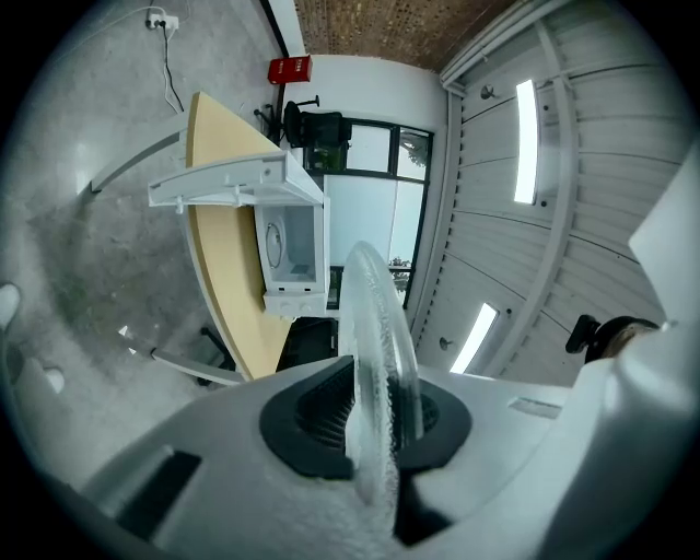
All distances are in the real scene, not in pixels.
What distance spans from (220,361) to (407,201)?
327.5 cm

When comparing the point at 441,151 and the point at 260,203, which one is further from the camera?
the point at 441,151

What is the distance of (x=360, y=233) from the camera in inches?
109.37

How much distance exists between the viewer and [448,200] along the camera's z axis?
7.524 ft

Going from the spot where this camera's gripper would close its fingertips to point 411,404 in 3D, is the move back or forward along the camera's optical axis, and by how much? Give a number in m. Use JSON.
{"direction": "back", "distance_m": 0.045}

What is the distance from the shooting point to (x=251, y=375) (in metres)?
0.510

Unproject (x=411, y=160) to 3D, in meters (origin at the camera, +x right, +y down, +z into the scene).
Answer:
(1.002, -1.975, 2.300)

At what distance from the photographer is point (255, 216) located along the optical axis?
1.636 ft

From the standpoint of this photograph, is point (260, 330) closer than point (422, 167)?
Yes

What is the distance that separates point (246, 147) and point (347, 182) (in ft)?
7.645

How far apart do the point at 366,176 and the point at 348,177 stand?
0.979 ft

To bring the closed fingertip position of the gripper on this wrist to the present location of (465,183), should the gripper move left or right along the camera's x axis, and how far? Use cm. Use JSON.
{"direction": "right", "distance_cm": 172.3}

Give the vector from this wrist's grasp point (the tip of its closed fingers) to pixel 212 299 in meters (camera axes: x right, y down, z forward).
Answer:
(-0.378, 0.000, 0.254)

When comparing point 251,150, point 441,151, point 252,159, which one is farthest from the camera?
point 441,151

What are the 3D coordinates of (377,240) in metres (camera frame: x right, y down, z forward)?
(0.468, -0.689, 2.838)

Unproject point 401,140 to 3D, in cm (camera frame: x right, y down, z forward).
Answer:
(82.3, -225.7, 215.5)

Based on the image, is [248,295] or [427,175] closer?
[248,295]

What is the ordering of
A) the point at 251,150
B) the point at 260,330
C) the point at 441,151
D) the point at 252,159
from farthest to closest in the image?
1. the point at 441,151
2. the point at 260,330
3. the point at 251,150
4. the point at 252,159

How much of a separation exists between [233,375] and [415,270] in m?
3.170

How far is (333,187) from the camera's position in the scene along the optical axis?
96.14 inches

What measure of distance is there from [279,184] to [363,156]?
9.146 ft

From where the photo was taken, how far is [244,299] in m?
0.498

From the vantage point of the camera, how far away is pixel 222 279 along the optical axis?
38.5 cm

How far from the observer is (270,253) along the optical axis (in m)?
0.596

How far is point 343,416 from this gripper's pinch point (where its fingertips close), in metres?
0.043

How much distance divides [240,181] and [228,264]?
1.131ft

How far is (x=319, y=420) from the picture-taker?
0.070 metres
